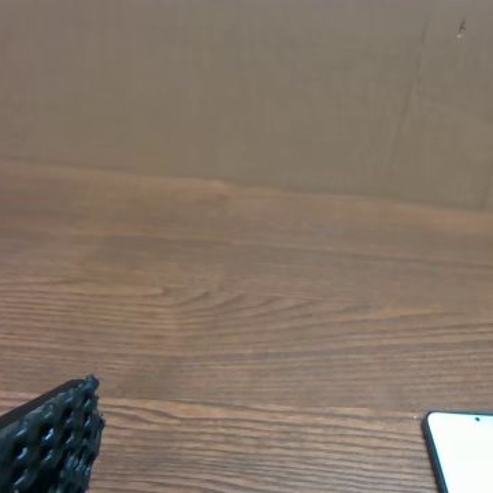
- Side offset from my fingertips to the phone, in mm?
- I'd say 111 mm right.
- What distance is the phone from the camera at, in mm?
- 282 mm, roughly.
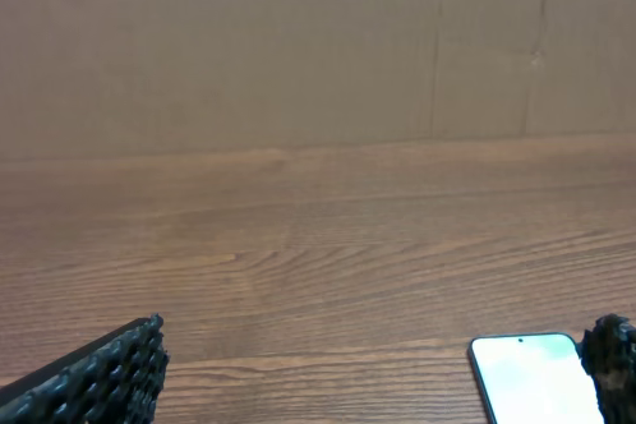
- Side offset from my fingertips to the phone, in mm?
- I'd say 112 mm right.
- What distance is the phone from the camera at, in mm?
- 265 mm, roughly.
